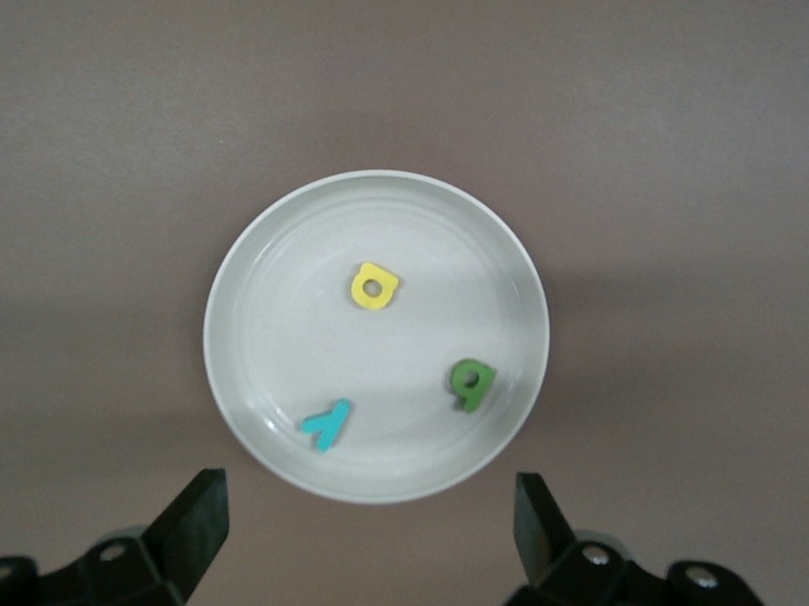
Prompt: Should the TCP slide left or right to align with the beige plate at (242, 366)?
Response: left

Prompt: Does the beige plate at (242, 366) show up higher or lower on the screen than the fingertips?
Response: higher

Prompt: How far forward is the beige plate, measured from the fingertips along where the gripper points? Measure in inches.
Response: 5.1

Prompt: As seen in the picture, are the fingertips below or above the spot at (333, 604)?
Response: above

